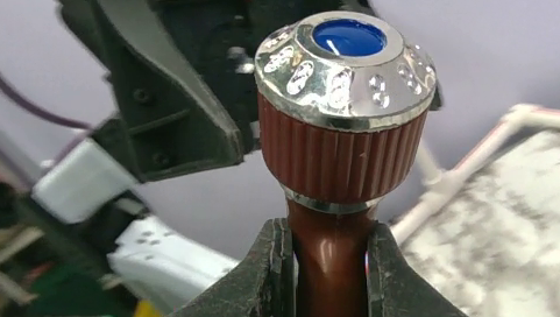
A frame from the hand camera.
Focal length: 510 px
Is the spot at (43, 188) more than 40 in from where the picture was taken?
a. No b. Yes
a.
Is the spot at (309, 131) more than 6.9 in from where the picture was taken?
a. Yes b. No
b.
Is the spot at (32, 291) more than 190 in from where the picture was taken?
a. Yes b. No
b.
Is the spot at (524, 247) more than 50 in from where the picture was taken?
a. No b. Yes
a.
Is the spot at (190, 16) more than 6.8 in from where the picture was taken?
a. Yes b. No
a.
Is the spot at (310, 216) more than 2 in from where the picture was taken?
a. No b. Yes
b.
